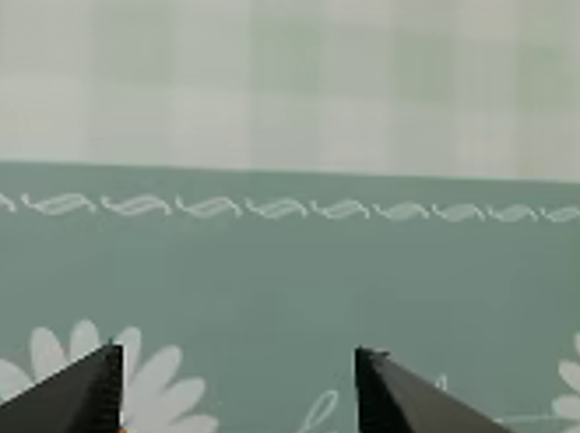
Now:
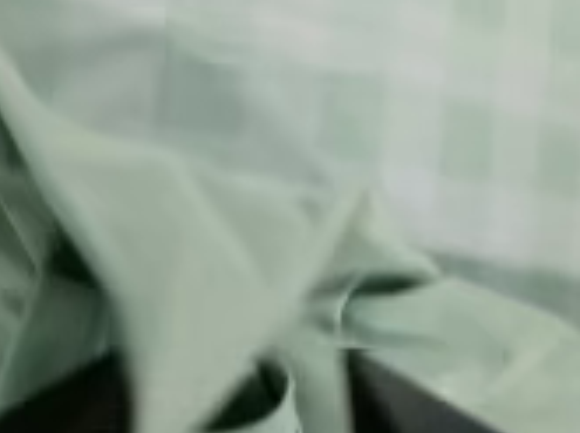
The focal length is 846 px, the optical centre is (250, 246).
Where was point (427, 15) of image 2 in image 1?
out of view
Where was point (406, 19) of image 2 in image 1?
out of view
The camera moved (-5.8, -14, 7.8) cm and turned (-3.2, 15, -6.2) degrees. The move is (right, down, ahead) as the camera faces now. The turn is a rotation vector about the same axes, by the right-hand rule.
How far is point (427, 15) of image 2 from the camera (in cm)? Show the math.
In image 1: out of view, so can't triangulate
Estimated depth ≈ 39.8 cm
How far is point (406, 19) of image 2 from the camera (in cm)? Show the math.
In image 1: out of view, so can't triangulate
Estimated depth ≈ 39.0 cm
